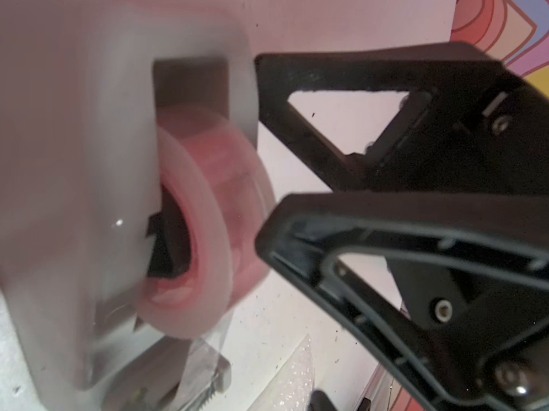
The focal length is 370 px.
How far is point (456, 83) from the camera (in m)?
0.126
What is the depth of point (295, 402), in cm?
30.4
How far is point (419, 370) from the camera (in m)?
0.094
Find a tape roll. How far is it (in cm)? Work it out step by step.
Pixel: (213, 173)
Edge pixels: (195, 337), (221, 116)
Size in the image = sqrt((221 - 195)^2 + (337 - 116)^2) = 223 px
True size ≈ 4.8 cm
Distance from the camera = focal length * true size / size in the image = 370 * 4.8 / 223 = 8.0 cm
